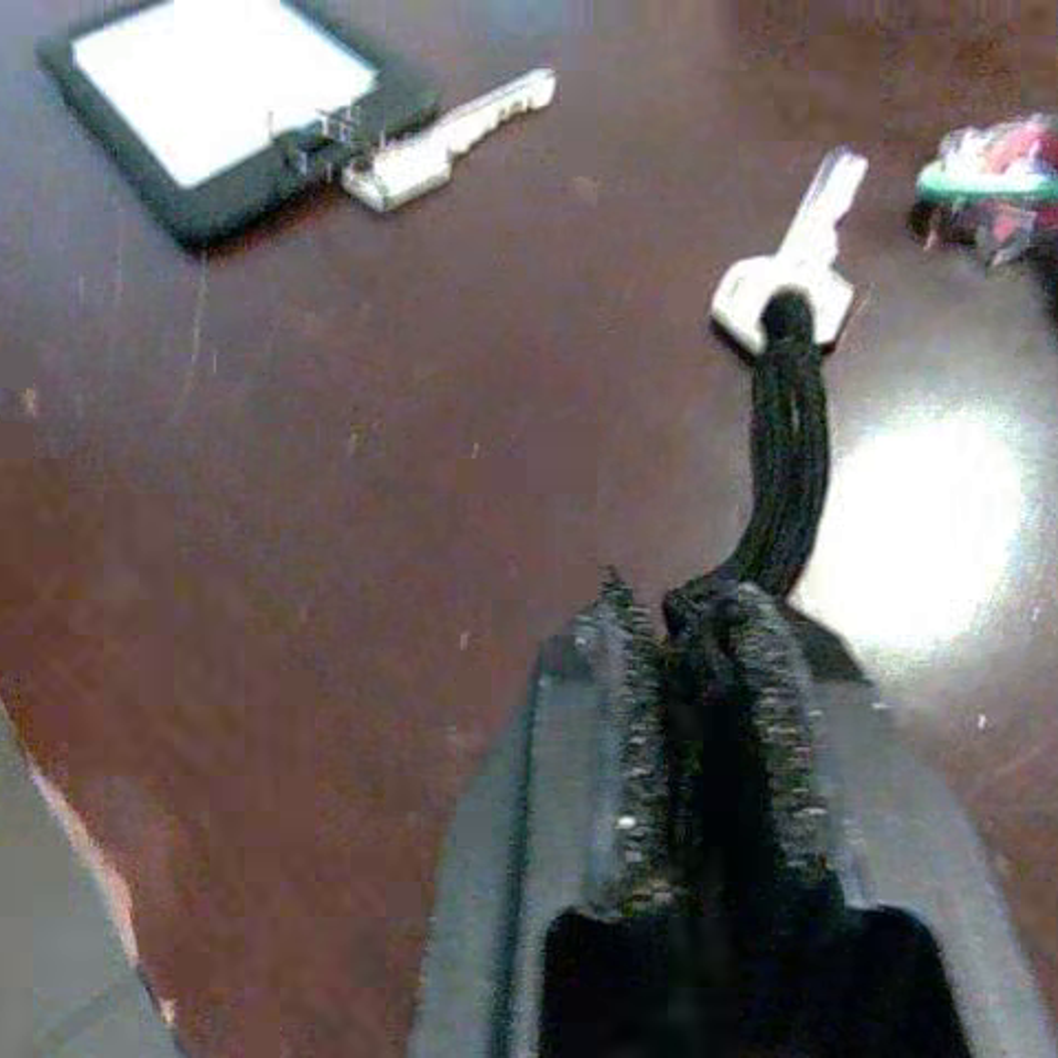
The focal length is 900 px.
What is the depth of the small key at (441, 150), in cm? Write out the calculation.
Real size ≈ 4.8 cm
Opposite edges: (353, 195), (554, 94)
Size in the image = √((554 - 353)² + (195 - 94)²) = 225 px
Distance = focal length × real size / size in the image = 900 × 4.8 / 225 = 19.2 cm
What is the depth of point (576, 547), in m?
0.13
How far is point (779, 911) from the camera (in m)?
0.07
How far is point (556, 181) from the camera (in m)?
0.18
